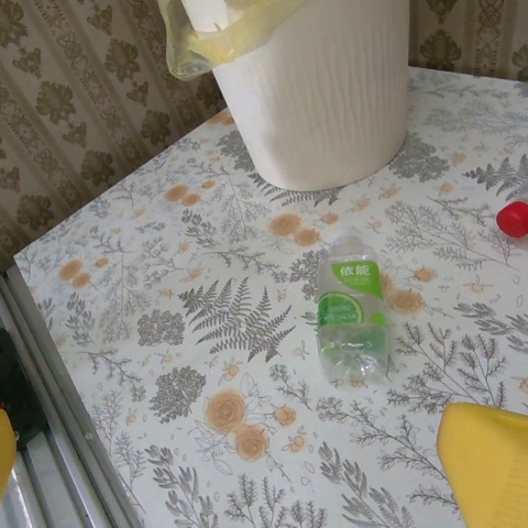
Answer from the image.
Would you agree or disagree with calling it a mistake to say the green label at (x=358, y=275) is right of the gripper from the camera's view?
disagree

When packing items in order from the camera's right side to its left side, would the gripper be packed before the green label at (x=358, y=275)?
no

